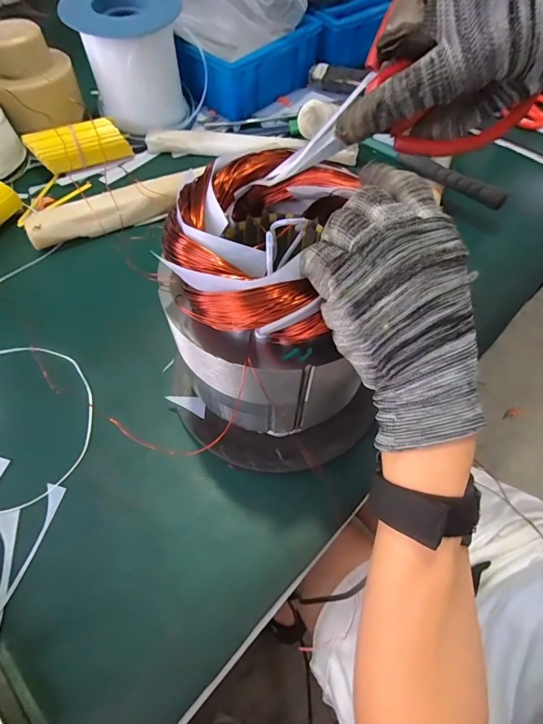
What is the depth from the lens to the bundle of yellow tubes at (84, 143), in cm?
53.5
